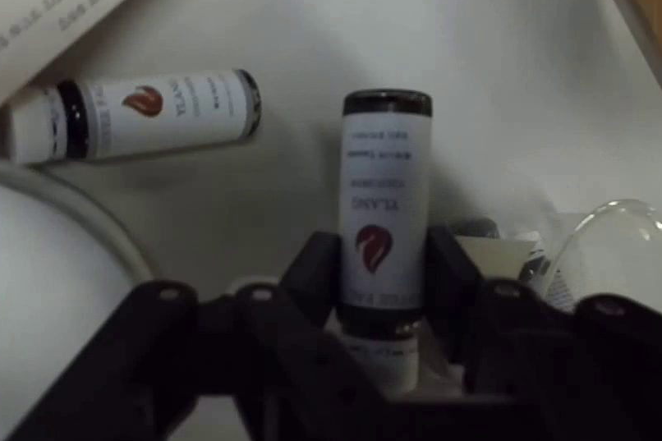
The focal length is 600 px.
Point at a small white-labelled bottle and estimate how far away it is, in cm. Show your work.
Location: (80, 119)
Edge pixels: (8, 124), (260, 108)
Span in the image = sqrt((260 - 8)**2 + (124 - 108)**2) = 253 px
Actual span ~ 7.9 cm
Depth = focal length * actual span / span in the image = 600 * 7.9 / 253 = 18.7 cm
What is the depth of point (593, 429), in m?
0.08
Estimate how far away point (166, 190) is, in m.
0.21
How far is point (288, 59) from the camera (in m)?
0.23
